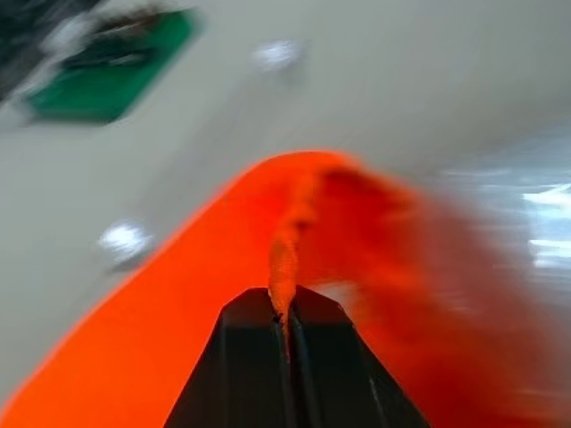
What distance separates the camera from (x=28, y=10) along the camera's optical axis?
0.460 m

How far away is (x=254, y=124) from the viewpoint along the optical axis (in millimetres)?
284

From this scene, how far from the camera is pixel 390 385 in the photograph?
0.224ft

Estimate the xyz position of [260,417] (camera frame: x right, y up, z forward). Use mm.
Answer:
(-3, -23, 61)

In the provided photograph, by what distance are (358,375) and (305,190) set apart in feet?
0.143

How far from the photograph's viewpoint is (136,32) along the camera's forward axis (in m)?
0.422

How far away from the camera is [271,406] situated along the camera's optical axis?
6.3 cm

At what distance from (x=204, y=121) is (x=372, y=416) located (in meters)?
0.268

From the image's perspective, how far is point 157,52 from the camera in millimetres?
401

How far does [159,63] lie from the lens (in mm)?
401

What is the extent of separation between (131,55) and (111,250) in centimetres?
19.8

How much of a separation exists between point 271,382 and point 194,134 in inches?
10.08

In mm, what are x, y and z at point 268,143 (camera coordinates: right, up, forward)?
(-8, 33, 266)

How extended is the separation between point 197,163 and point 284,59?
0.262 ft

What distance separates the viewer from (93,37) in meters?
0.470

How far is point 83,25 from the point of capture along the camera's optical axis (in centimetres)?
48.8

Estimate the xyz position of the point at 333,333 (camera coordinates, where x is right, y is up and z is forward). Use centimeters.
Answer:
(0.6, -1.6, 7.5)

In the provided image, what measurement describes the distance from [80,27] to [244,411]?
0.497m
